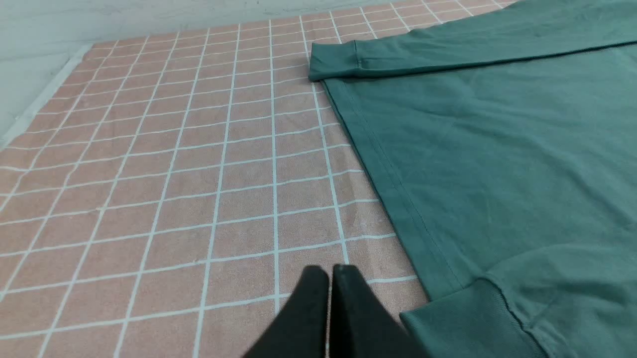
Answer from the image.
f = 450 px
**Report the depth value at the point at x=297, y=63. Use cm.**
57.6 centimeters.

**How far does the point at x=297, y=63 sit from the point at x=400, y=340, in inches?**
20.9 inches.

